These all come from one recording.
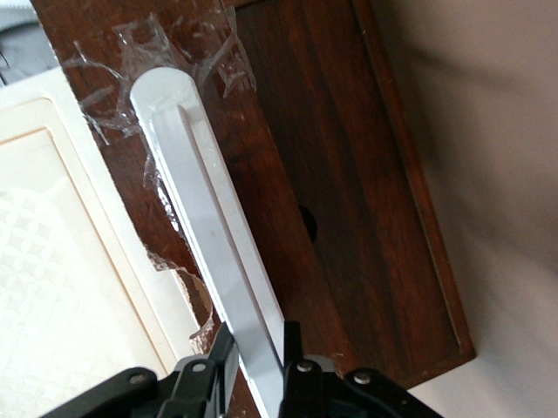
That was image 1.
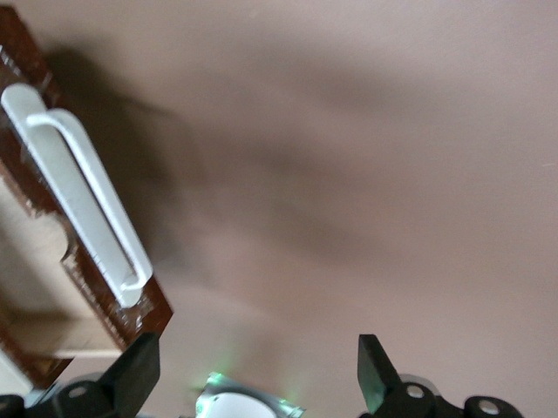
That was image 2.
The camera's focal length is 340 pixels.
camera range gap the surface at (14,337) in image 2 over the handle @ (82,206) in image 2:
7 centimetres
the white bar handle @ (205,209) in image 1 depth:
14 centimetres
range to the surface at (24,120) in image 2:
27 centimetres
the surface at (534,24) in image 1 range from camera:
14 centimetres
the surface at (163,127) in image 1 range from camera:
13 centimetres
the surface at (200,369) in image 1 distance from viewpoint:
11 centimetres
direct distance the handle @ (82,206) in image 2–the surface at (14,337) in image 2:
20 centimetres
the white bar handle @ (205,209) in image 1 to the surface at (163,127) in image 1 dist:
4 centimetres
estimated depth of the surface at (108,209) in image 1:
26 centimetres
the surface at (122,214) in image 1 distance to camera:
26 centimetres
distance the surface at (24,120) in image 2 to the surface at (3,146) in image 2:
3 centimetres
